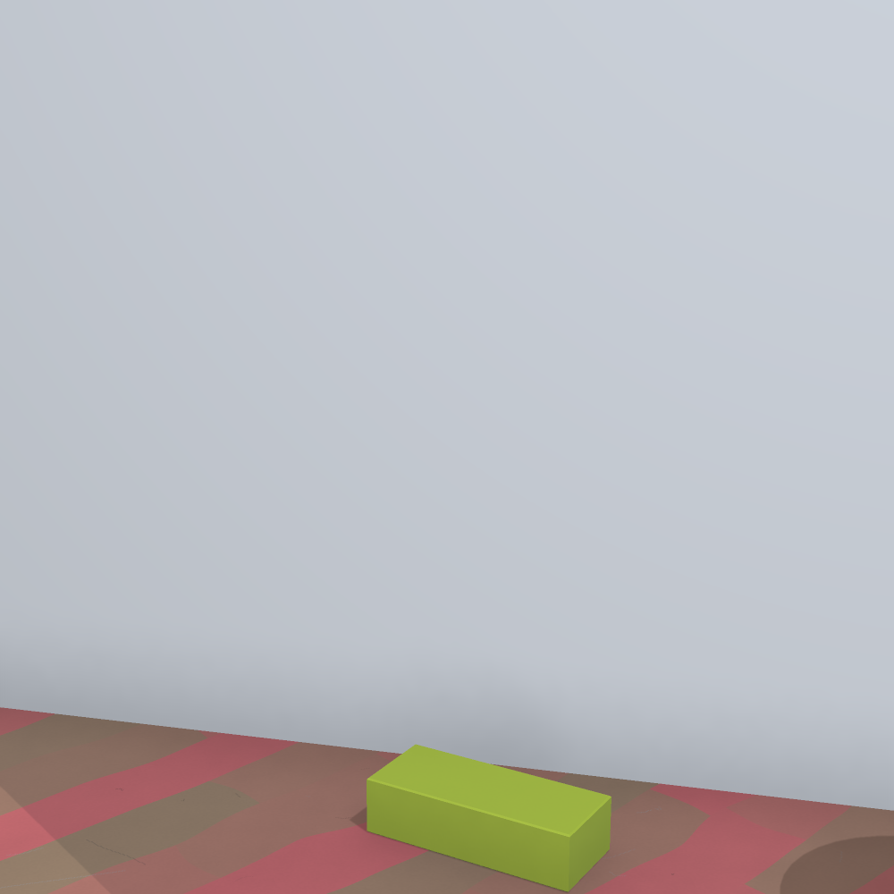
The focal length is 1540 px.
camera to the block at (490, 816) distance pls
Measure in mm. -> around 441 millimeters
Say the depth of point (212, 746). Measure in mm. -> around 522 millimeters
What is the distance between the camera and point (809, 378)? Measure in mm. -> around 454 millimeters
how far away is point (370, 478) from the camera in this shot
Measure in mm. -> around 495 millimeters
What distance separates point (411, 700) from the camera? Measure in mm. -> around 511 millimeters
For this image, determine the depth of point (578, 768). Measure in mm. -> around 503 millimeters
